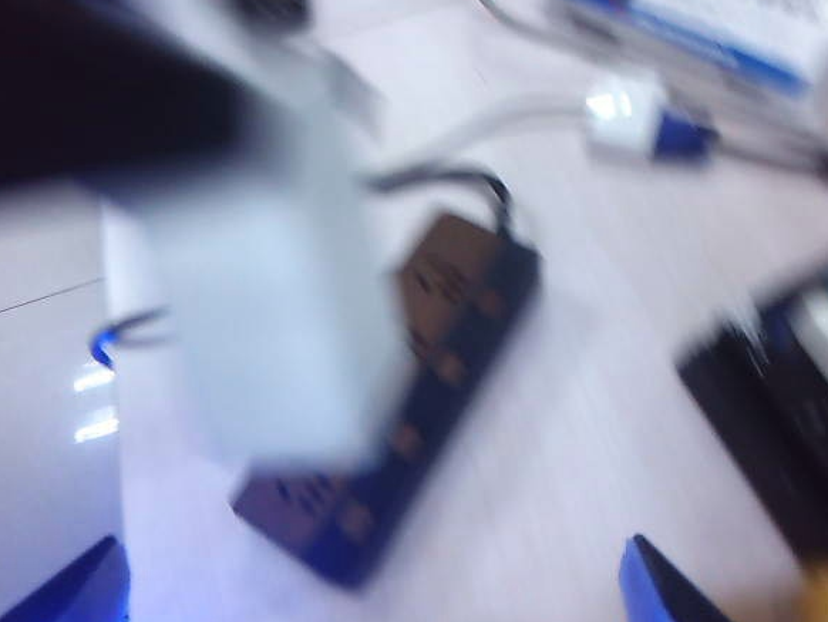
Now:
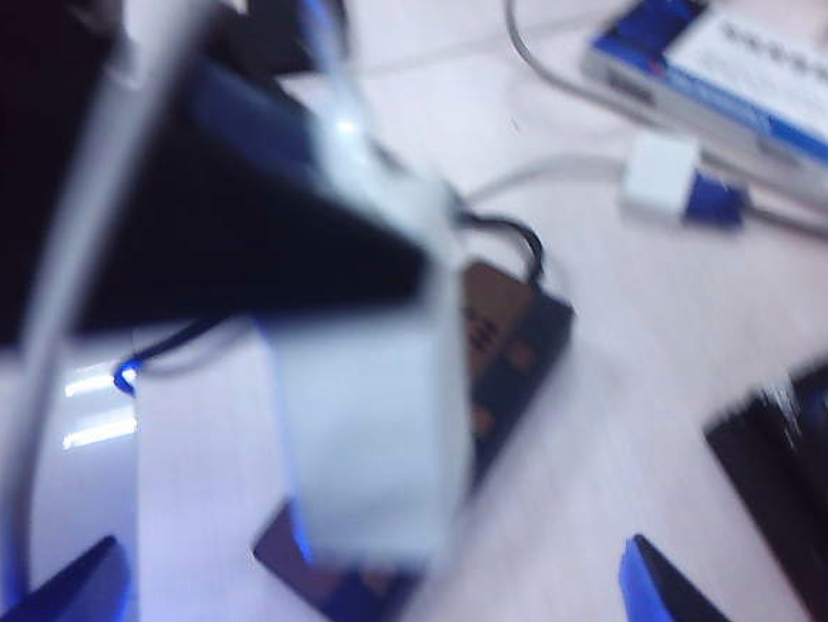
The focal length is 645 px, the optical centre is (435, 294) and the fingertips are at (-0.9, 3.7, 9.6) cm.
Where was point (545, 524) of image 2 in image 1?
[521, 465]
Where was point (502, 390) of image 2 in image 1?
[471, 336]
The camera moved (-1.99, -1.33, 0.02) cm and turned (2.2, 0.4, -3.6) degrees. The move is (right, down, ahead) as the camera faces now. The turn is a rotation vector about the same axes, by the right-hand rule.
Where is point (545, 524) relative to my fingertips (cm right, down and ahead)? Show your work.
Same point in image 1: (521, 465)
Lens distortion: small
With the camera's turn undone = (521, 465) rotated by (-2.2, -0.4, 3.6) degrees = (506, 497)
Shift in x = 506 - 545 = -39 px
Pixels from centre = 506 - 435 = 71 px
Depth = (focal length * move right - pixels from centre * move ahead) / shift = (645 * (-1.99) - 71 * 0.02) / (-39) = (-1283.55 - 1.42) / (-39) = -1284.97 / (-39) = 32.9 cm
Right of the camera = (x - centre x) * depth / focal length = (545 - 435) * 32.9 / 645 = 5.6 cm
Down from the camera = (y - centre y) * depth / focal length = (524 - 294) * 32.9 / 645 = 11.7 cm
Offset = (right, down, depth) - fingertips = (5.6, 11.7, 32.9) - (-0.9, 3.7, 9.6) = (6.5, 8.0, 23.3) cm
Between the fingers? no
